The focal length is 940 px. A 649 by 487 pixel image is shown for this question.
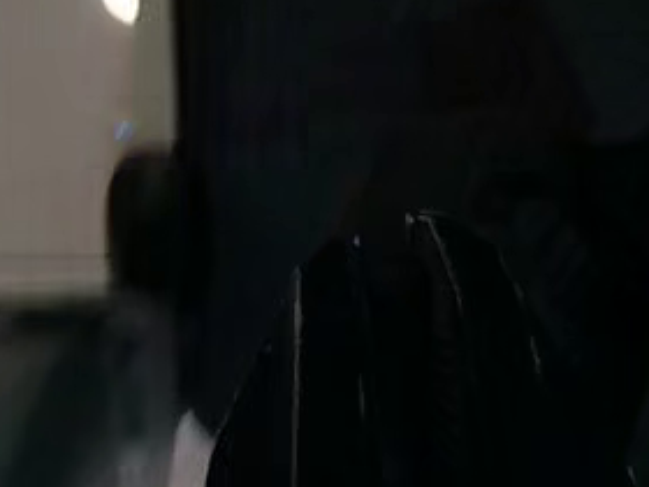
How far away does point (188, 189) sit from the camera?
23.03 inches

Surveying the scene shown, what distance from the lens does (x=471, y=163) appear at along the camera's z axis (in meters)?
0.15

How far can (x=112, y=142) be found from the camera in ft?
1.99

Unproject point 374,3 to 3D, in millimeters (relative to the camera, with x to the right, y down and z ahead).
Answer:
(31, -151, 580)

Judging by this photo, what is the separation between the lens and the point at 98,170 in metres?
0.61

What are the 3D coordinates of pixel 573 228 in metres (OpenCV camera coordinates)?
(0.032, -0.002, 0.124)

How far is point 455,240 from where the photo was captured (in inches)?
3.83

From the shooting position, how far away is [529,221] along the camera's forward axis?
12.5 centimetres

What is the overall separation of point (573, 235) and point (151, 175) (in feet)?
1.45

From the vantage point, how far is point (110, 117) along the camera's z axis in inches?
23.77

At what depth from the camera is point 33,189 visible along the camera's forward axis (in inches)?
24.18

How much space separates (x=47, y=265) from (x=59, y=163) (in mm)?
68

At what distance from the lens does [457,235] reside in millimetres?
99

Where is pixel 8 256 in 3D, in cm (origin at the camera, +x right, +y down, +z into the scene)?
(-20.9, 0.8, 62.2)
